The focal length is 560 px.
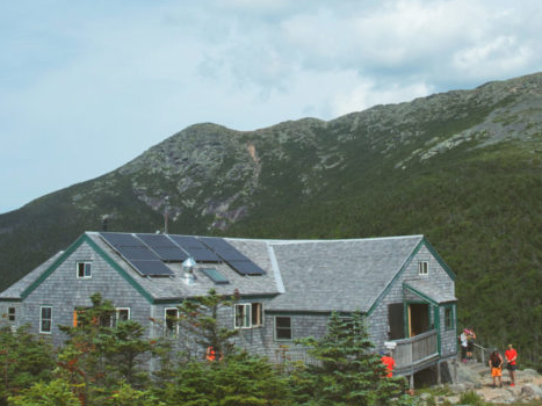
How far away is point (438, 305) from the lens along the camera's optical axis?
78.4 feet

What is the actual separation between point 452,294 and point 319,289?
7747 millimetres

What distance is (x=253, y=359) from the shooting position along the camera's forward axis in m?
12.5

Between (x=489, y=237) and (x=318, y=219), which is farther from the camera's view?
(x=318, y=219)

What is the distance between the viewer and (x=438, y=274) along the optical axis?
2731cm

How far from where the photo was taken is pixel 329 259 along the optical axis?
27.5m

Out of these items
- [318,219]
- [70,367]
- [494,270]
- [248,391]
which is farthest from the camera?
[318,219]

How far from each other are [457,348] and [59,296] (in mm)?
18265

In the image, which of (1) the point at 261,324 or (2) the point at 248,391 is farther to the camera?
(1) the point at 261,324

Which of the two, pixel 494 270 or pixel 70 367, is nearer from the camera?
pixel 70 367

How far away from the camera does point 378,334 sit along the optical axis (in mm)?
22613

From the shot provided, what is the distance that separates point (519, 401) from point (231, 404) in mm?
12733

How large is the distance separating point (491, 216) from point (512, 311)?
16.3m

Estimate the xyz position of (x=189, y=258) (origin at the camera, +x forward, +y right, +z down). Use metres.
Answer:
(24.97, -3.45, 2.43)

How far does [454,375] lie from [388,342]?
5.59 m

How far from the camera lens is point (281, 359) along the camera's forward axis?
2363 centimetres

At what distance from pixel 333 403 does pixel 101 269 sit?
14.7 m

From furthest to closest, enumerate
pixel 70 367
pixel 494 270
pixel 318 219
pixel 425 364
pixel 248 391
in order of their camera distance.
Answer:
pixel 318 219, pixel 494 270, pixel 425 364, pixel 248 391, pixel 70 367

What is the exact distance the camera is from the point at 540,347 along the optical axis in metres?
30.2

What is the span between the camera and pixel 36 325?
83.5 ft

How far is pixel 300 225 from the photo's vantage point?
71840mm

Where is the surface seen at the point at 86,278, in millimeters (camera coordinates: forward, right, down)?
(24209, -7502, 3173)

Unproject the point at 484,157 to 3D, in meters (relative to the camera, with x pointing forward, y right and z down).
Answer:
(74.03, 29.68, -6.37)
